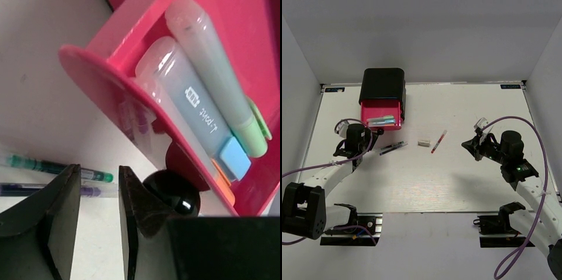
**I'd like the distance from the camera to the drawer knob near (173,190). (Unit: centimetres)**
13.2 cm

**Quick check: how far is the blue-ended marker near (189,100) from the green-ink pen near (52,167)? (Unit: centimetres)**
13.8 cm

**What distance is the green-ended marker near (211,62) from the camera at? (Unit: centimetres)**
12.9 cm

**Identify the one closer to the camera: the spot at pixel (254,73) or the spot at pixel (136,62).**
the spot at pixel (136,62)

